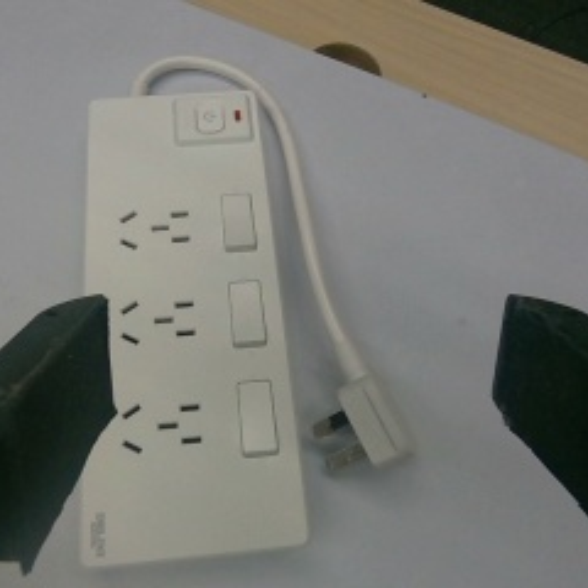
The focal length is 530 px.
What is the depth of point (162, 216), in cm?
24.3
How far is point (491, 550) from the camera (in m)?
0.220
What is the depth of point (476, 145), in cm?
29.0
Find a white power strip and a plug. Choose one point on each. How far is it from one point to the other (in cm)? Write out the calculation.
White power strip: at (192, 481), depth ≈ 20.4 cm
Plug: at (368, 415), depth ≈ 20.6 cm
Difference in the image plane ≈ 7.3 cm
Depth difference = 20.6 - 20.4 = 0.2 cm
Total distance = sqrt(difference in the image plane^2 + depth difference^2) = sqrt(7.3^2 + 0.2^2) = 7.3 cm
